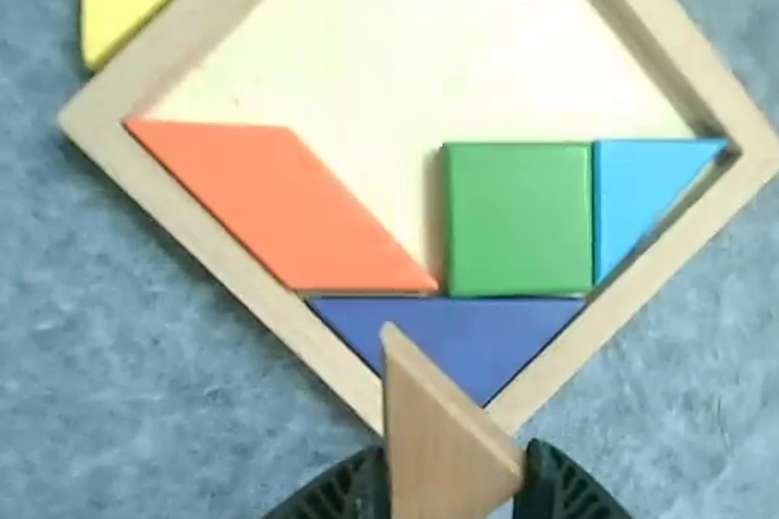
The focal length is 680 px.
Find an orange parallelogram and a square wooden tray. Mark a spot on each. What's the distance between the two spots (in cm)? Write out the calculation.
Orange parallelogram: at (277, 205), depth ≈ 16.0 cm
Square wooden tray: at (681, 71), depth ≈ 17.3 cm
Gap in the image plane ≈ 10.5 cm
Depth gap = 17.3 - 16.0 = 1.3 cm
Total distance = √(gap in the image plane² + depth gap²) = √(10.5² + 1.3²) = 10.6 cm
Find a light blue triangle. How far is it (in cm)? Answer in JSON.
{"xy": [639, 183], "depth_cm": 17.1}
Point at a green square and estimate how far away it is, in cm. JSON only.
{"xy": [515, 214], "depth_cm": 16.8}
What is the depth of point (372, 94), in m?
0.16
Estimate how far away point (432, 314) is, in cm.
16.9
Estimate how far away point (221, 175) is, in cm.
15.6
